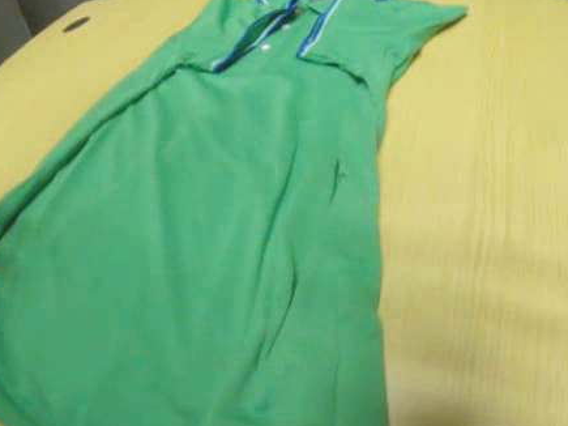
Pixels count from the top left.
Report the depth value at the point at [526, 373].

6.6 in.

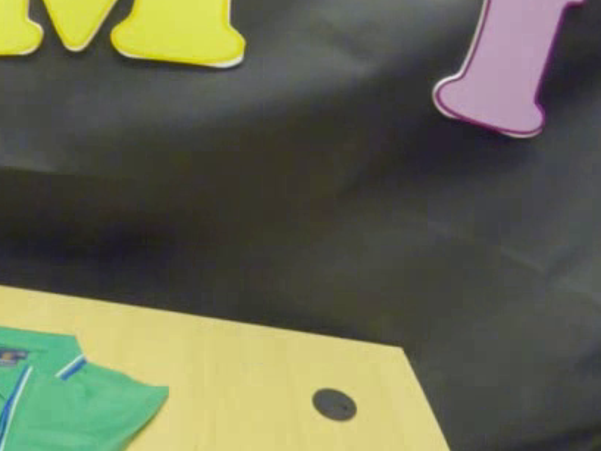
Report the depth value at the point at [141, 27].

18.9 in.

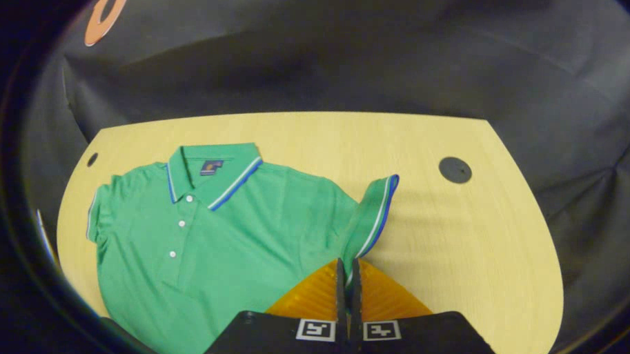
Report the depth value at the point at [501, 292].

5.9 in.

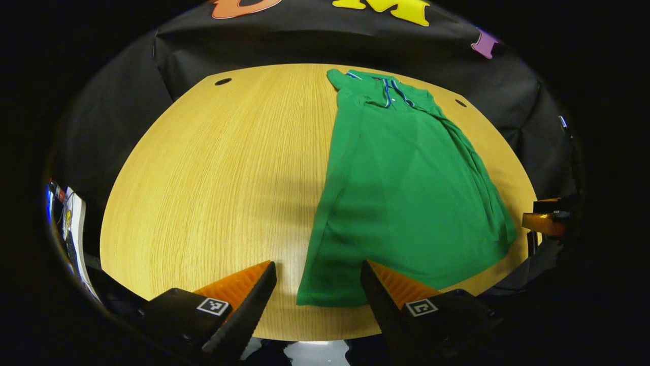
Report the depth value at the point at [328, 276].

6.2 in.

